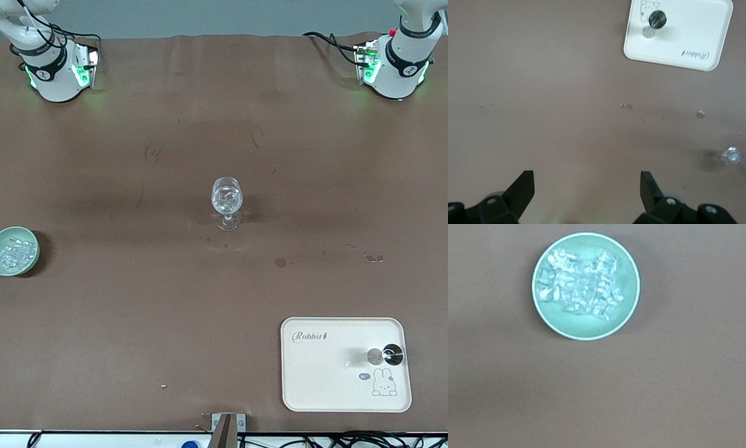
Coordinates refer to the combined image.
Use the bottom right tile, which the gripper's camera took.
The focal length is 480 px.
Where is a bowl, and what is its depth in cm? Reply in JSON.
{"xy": [543, 290], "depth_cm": 62.3}
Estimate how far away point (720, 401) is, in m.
0.69
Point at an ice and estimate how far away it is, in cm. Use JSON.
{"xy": [584, 280], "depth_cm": 63.1}
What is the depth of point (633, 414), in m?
0.69
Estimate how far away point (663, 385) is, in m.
0.68
